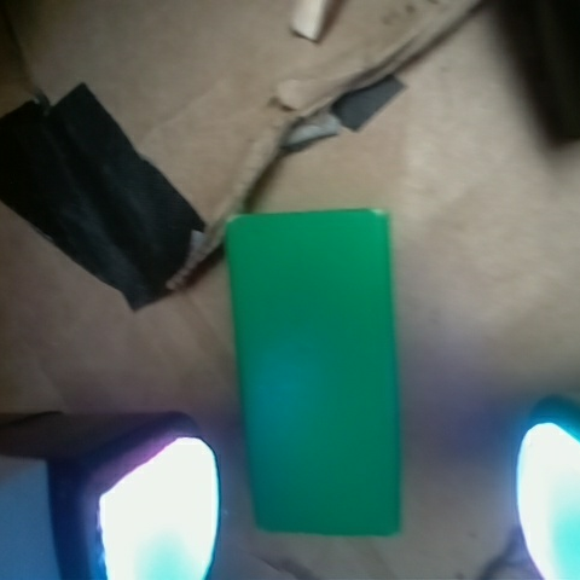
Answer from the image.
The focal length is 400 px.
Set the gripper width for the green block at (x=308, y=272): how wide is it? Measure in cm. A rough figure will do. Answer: Roughly 3 centimeters
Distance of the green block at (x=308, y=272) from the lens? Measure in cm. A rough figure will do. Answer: Roughly 7 centimeters
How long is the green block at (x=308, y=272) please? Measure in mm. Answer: Roughly 60 millimeters
